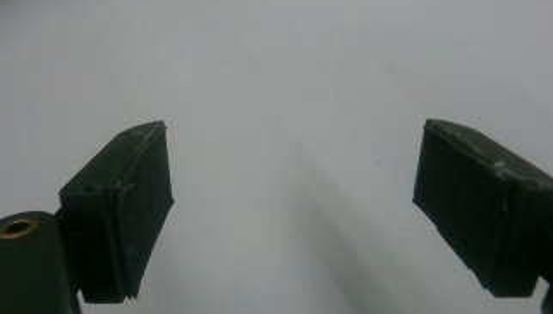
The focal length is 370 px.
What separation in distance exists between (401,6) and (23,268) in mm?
232

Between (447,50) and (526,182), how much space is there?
0.15m

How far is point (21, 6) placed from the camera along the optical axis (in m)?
0.28

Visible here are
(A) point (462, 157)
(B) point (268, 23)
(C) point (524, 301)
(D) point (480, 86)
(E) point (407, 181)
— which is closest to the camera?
(A) point (462, 157)

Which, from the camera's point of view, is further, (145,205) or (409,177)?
(409,177)

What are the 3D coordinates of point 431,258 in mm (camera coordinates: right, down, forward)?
(61, 40, 147)

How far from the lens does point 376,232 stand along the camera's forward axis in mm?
156

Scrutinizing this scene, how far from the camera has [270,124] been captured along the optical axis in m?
0.19

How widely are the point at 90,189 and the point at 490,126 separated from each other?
0.564ft

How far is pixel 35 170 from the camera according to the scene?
0.20m

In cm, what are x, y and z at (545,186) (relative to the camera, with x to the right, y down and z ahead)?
(4.9, 0.5, 6.9)

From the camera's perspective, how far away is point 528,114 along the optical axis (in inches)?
6.93

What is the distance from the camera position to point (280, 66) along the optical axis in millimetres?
213

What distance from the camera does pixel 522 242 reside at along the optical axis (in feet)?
0.24

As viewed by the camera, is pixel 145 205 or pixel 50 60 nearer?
pixel 145 205

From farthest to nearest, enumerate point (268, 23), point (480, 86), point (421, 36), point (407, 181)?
1. point (268, 23)
2. point (421, 36)
3. point (480, 86)
4. point (407, 181)

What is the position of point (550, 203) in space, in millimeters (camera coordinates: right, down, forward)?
(50, 8, 69)

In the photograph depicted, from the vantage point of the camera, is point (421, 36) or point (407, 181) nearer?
point (407, 181)

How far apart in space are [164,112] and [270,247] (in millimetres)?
100

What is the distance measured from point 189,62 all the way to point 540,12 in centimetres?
20.1

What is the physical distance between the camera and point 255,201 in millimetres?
171

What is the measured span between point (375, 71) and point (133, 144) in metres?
0.15

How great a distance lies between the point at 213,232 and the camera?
0.17 metres
